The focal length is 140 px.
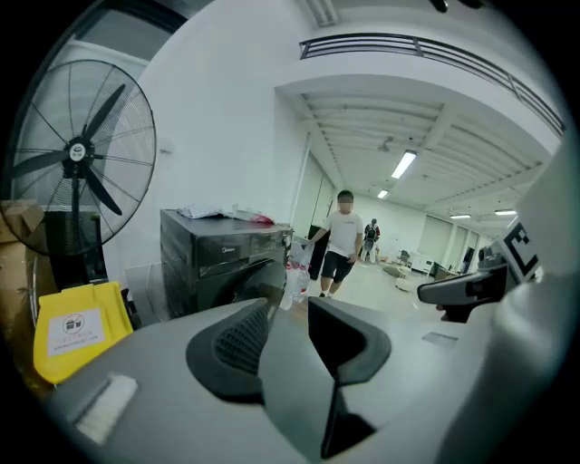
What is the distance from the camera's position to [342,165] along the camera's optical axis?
3635 mm

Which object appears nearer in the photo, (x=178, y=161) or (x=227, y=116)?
(x=178, y=161)

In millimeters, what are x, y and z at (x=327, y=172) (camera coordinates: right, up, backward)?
(1199, 1831, -3952)

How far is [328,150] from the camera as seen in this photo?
2.883 metres

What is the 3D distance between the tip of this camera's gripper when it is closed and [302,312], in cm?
147.1

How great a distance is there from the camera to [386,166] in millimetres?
2726

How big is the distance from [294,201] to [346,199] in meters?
0.927

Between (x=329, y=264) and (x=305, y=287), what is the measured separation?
0.414 m

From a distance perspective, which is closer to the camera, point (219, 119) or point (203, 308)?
point (203, 308)

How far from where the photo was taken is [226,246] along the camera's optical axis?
1.306 ft

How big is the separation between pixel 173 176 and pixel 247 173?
708 mm

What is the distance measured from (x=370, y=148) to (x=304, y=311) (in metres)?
3.109

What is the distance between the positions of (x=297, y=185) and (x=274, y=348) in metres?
2.202

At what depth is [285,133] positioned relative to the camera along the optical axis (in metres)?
1.597

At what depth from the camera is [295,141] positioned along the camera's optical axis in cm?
186.2

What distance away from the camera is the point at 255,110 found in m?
1.064

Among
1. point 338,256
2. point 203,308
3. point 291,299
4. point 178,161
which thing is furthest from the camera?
point 338,256

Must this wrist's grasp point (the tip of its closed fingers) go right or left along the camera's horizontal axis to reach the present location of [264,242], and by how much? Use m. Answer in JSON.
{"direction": "left", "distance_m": 0.109}

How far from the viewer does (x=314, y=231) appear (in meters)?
2.475

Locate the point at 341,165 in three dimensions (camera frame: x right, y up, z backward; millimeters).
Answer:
(1536, 1950, -3643)

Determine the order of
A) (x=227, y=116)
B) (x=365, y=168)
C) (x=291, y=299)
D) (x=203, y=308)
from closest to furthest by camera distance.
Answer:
(x=203, y=308) → (x=227, y=116) → (x=291, y=299) → (x=365, y=168)

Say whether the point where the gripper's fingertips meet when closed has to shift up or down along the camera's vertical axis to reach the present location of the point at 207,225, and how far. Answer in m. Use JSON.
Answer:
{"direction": "up", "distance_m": 0.077}

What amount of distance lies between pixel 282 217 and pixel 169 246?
1.736 meters

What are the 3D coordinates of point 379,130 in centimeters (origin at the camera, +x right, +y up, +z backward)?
(145.0, 163.5, -165.8)

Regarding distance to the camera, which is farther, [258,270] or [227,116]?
[227,116]

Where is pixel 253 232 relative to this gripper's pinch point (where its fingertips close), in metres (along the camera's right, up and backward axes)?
(-0.137, 0.051, -0.380)

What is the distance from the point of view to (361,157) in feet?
9.180
